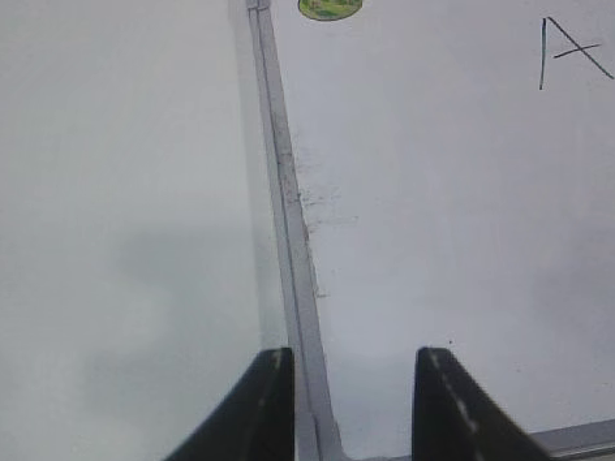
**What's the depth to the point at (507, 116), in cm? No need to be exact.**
43 centimeters

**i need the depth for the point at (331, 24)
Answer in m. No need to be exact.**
0.52 meters

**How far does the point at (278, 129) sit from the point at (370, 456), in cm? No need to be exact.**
24 centimeters

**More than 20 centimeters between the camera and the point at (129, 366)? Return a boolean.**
True

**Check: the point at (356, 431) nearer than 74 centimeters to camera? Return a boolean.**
True

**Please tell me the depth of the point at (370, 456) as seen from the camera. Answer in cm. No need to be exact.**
30 centimeters

